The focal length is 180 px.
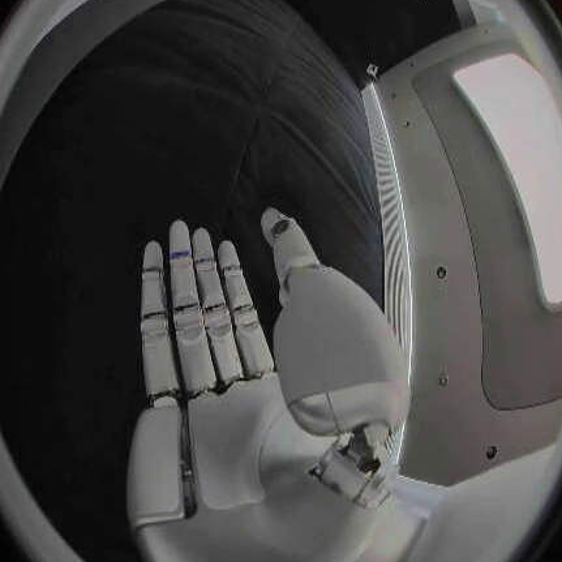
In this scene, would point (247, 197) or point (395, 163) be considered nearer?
point (247, 197)

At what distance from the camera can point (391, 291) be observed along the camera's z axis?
4.735 feet

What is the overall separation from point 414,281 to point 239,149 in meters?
1.55

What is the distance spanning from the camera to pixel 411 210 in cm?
141.2

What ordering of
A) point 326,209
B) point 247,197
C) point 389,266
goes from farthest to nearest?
point 389,266 → point 326,209 → point 247,197

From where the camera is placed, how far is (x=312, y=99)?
1.08 metres

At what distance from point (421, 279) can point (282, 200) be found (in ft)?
4.37

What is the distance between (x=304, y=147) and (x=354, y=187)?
0.62 meters

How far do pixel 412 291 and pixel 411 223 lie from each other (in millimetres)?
538

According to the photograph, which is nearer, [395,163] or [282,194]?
[282,194]

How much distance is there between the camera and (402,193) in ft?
4.99

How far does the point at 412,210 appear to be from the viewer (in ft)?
4.60

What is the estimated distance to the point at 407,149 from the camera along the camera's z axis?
4.923ft

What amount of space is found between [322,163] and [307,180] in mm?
261

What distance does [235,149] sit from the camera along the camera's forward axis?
2.011 feet

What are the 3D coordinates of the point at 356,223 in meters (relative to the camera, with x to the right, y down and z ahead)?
(0.579, -0.348, 1.251)

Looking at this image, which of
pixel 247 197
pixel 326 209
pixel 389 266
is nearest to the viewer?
pixel 247 197

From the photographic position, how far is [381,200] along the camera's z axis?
1745mm

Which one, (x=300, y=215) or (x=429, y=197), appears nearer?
(x=300, y=215)

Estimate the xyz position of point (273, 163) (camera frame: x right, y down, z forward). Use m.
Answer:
(-0.035, -0.433, 0.743)

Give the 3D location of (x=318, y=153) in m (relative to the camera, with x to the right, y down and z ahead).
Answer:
(0.251, -0.670, 1.027)

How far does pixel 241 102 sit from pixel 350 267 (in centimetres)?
97.5

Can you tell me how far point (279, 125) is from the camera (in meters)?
0.80
